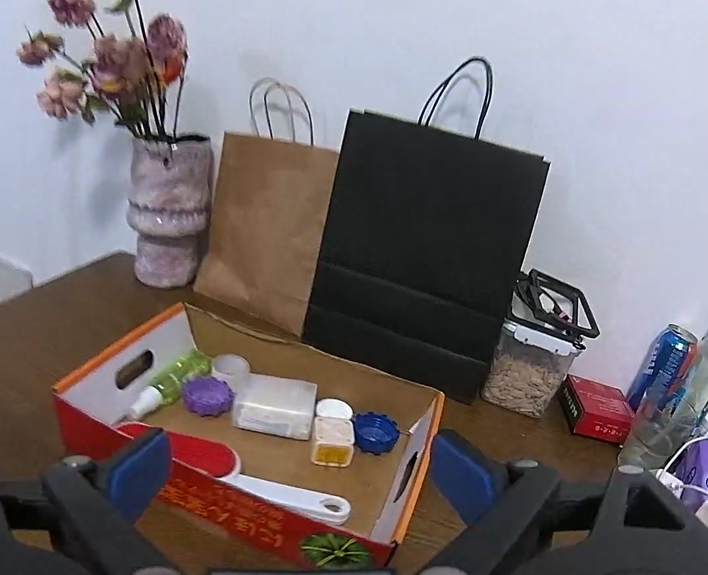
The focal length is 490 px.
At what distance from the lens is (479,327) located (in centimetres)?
59.5

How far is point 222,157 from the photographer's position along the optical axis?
0.727m

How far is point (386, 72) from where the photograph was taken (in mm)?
636

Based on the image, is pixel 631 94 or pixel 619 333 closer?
pixel 631 94

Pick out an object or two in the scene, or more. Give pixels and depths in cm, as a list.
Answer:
- food jar [531, 366]: 60.3 cm
- open cardboard box [116, 369]: 46.3 cm

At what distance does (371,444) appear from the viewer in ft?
1.628

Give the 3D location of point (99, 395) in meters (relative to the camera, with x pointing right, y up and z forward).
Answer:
(-0.253, -0.106, 0.433)

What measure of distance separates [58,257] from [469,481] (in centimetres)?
112.1

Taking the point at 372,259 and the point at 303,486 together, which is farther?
the point at 372,259

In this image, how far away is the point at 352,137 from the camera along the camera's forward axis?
0.586 m

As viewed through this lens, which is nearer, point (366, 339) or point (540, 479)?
point (540, 479)

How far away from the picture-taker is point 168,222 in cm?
70.1

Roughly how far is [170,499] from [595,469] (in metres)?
0.498

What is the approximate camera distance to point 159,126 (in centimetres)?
68.1

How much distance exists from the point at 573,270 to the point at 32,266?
3.793ft

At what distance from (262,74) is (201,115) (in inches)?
5.15

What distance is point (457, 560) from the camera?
2.41 inches

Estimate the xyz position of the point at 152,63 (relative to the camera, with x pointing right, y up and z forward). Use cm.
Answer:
(-25.5, 30.0, 55.8)
